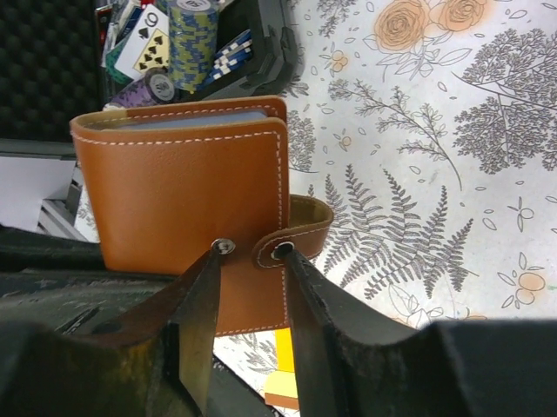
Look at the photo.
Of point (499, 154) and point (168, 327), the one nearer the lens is point (168, 327).
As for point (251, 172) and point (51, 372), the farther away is point (251, 172).
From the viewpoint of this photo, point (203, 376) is 9.4 cm away.
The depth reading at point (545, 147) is 23.5 cm.
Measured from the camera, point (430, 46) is 27.3 cm away.
